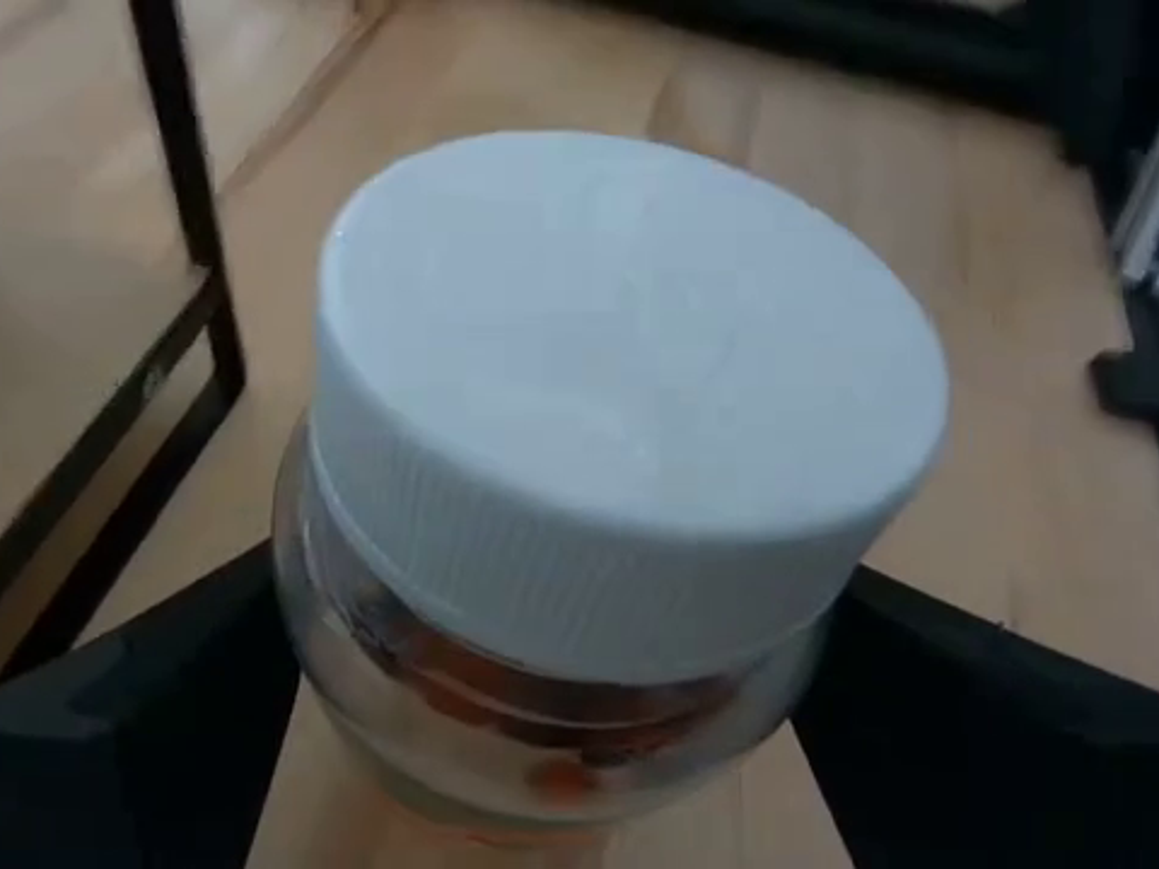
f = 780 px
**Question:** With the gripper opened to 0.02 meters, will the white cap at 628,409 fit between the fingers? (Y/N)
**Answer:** N

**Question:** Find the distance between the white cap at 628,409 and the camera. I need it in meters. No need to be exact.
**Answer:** 0.06 meters

